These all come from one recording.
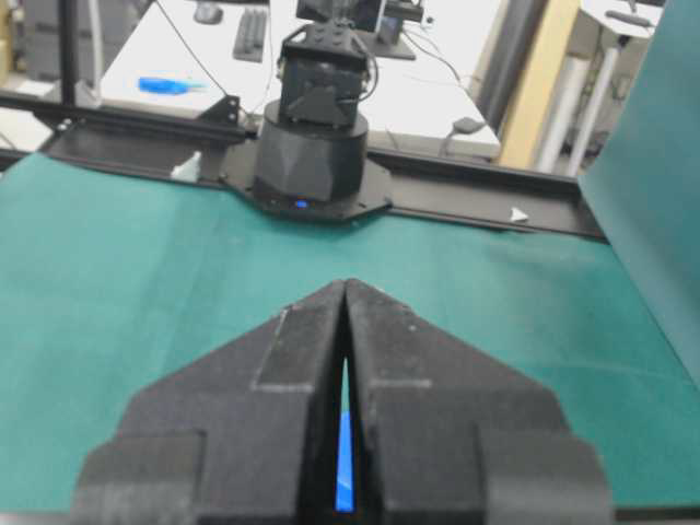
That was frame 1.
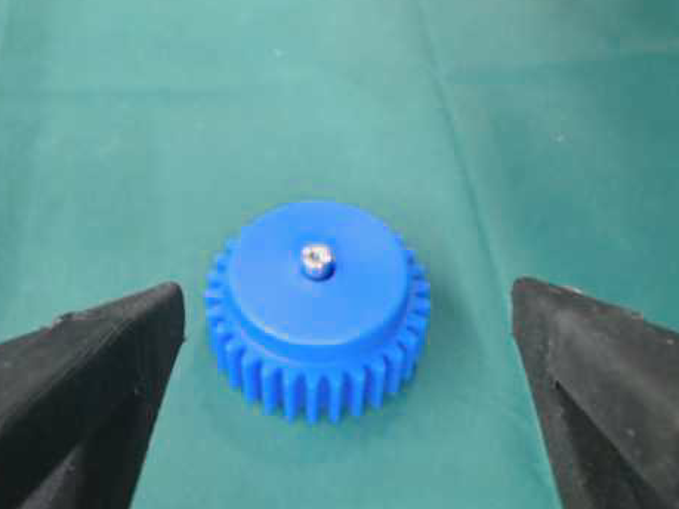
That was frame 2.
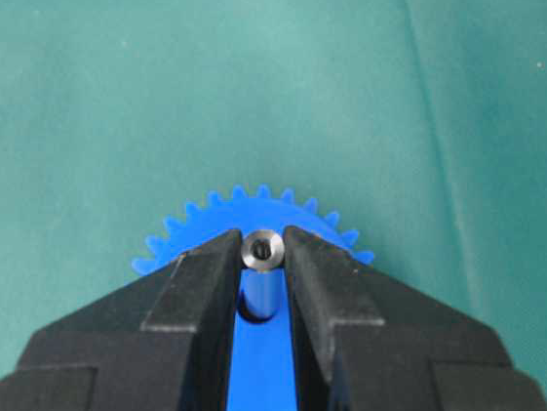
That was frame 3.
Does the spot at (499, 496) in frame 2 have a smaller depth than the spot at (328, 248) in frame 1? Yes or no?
Yes
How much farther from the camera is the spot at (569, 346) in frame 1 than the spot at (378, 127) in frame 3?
0.377 m
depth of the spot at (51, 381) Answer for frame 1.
0.494 m
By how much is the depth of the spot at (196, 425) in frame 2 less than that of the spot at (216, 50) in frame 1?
0.847 m
